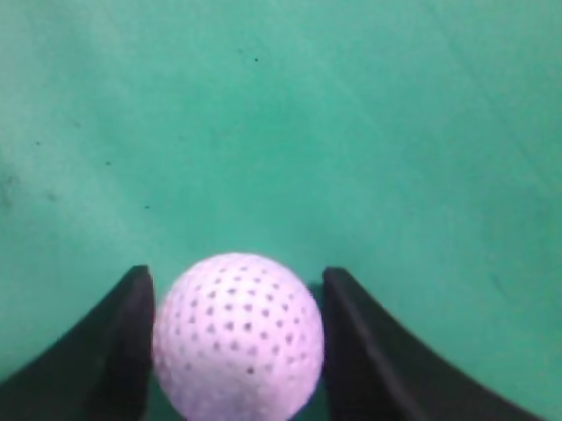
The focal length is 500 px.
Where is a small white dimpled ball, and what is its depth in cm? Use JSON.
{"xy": [239, 337], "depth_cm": 10.5}
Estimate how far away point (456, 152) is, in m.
0.14
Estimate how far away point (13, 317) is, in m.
0.15
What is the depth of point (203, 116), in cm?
13.9
